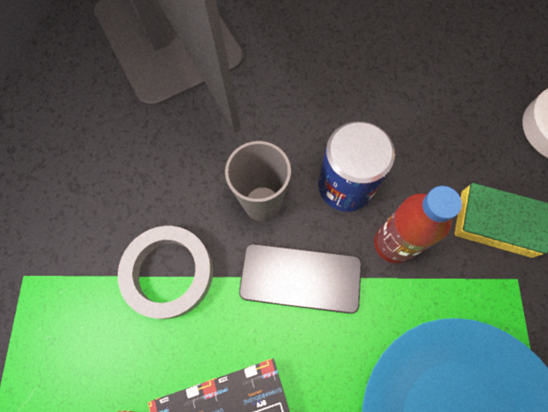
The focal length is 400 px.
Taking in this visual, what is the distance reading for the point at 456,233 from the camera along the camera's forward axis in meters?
0.502

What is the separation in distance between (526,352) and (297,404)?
0.263 m

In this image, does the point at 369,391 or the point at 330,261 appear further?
the point at 330,261

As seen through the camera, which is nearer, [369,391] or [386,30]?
[369,391]

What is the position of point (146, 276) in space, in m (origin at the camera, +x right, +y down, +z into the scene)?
(-0.159, 0.088, 0.498)

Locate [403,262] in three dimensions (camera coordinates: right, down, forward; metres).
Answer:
(0.162, 0.071, 0.497)

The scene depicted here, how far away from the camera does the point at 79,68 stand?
59.8 centimetres

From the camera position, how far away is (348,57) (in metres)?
0.596

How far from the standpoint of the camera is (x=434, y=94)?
573 millimetres

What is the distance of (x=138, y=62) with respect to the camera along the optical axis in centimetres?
58.7

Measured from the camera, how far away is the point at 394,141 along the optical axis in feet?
1.806

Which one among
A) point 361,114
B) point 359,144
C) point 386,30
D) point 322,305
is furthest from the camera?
point 386,30

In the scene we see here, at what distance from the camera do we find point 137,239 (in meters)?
0.488

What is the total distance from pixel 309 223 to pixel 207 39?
0.269 m

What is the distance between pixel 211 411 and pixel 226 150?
322 millimetres

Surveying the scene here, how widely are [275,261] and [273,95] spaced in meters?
0.245

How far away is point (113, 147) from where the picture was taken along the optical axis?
0.555m

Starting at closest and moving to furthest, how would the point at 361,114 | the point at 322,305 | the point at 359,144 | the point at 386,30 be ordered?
1. the point at 359,144
2. the point at 322,305
3. the point at 361,114
4. the point at 386,30

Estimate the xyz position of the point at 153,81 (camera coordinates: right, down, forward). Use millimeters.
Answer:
(-175, -181, 577)

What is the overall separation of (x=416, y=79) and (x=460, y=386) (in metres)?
0.412

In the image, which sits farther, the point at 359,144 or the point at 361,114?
the point at 361,114

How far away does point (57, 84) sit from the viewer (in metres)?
0.590

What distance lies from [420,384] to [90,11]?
0.711 m
